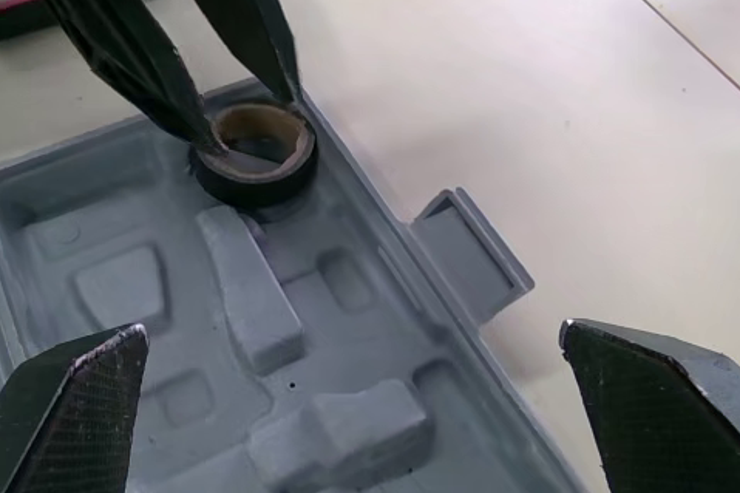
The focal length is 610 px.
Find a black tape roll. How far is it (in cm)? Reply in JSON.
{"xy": [266, 167], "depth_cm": 21.1}
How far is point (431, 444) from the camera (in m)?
0.171
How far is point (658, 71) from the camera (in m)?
0.255
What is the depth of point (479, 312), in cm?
17.8
